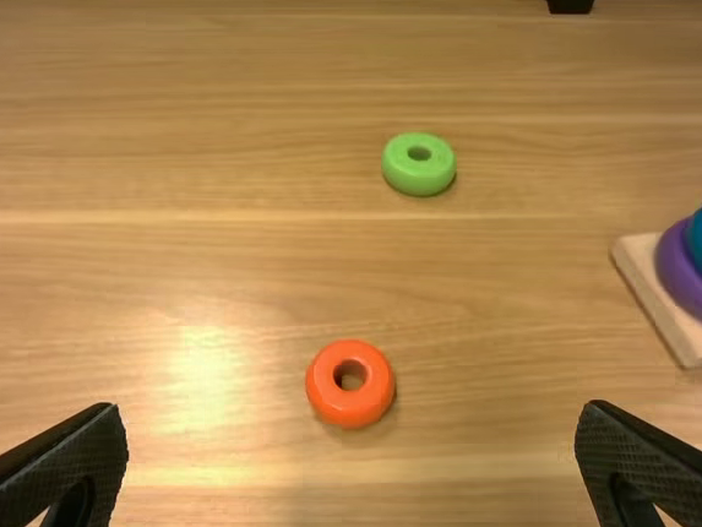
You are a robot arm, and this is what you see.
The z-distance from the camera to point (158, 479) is 8.5in.
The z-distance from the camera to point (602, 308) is 11.3in.
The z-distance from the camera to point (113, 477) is 3.0in.
